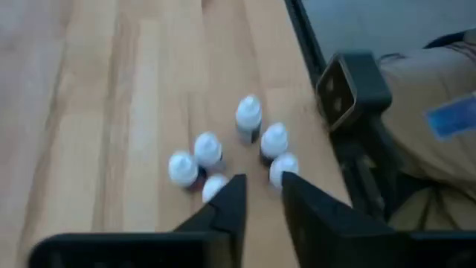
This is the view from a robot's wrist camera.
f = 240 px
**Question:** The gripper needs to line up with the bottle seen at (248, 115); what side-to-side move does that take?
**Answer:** Left by 0.4 cm.

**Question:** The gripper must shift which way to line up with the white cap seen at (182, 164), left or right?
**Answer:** Left.

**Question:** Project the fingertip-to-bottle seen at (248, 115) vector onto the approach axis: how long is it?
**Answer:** About 5.8 cm.

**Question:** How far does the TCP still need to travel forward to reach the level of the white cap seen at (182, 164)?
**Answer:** About 3.0 cm.

